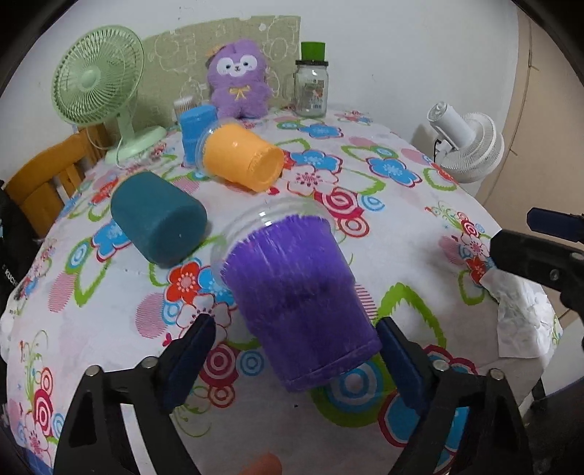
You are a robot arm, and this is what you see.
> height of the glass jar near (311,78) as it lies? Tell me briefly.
Its top is 12.9 cm up.
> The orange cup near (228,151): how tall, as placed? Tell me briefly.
It stands 6.6 cm high.
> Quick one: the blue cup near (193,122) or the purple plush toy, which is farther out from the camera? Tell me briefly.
The purple plush toy is deeper.
